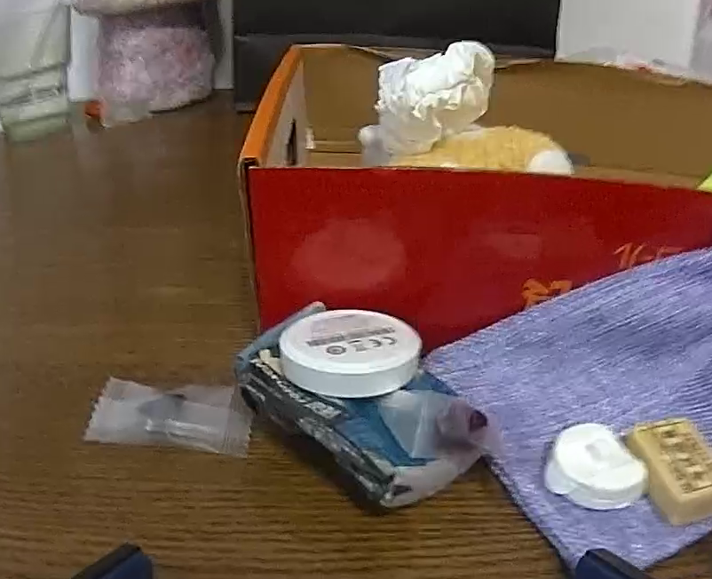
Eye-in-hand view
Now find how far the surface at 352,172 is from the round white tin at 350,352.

5.2 centimetres.

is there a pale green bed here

Nope.

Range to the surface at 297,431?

19.4 centimetres.

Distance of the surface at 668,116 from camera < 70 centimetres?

Yep.

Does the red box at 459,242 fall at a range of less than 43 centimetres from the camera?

Yep.

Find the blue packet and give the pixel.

344,420

